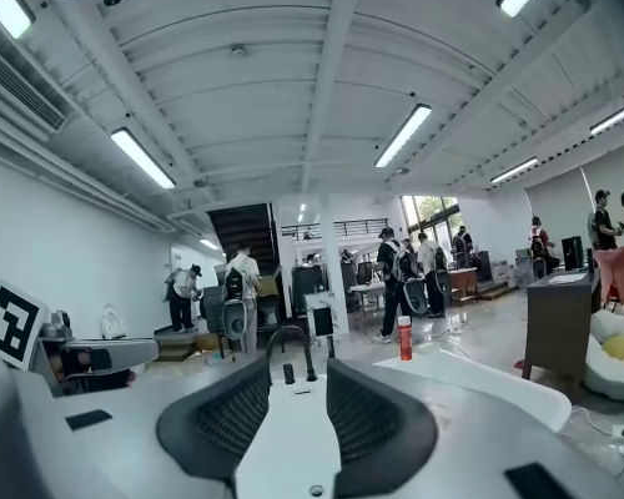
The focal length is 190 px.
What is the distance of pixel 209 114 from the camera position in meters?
2.350

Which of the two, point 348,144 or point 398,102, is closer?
point 398,102

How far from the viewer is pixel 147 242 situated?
172.68 inches

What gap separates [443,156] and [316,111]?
12.547ft

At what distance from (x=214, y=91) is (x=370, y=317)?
19.198 ft

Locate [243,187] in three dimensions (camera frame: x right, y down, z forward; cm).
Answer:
(-176.6, -164.5, 466.7)

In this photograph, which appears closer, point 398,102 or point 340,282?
point 398,102

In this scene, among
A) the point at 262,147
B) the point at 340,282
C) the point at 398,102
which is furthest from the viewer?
the point at 340,282

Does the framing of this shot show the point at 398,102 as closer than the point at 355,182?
Yes

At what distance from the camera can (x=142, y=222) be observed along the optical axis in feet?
13.353

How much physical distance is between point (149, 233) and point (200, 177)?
115.01 inches

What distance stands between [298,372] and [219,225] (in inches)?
183.51

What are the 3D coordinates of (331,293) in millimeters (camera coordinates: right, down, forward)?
(427, 960, 4031)

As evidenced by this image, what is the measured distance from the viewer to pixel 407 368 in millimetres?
1048

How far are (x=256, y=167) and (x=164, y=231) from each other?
13.162ft

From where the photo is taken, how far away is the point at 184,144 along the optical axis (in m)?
2.751

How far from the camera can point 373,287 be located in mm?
4508

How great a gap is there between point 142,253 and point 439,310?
8.352 m

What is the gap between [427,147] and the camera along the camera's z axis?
12.462 ft

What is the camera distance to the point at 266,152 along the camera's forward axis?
362.6cm

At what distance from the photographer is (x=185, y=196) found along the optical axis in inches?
168.00

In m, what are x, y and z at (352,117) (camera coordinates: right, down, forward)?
(0.756, -2.364, 3.021)

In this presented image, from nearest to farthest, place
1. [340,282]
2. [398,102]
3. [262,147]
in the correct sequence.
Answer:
[398,102] < [262,147] < [340,282]
